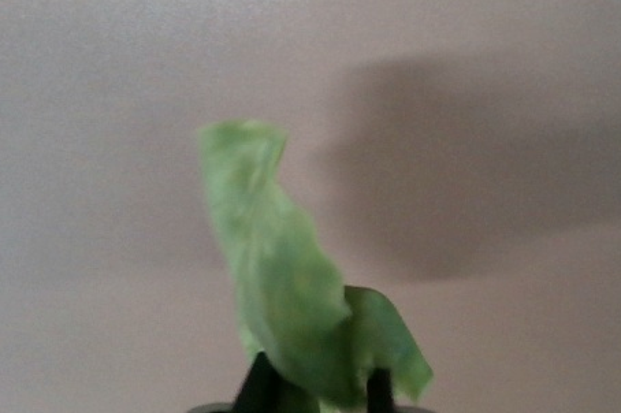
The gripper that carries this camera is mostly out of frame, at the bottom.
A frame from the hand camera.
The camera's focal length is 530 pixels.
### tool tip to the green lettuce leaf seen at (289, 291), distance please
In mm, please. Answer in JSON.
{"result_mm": 38}

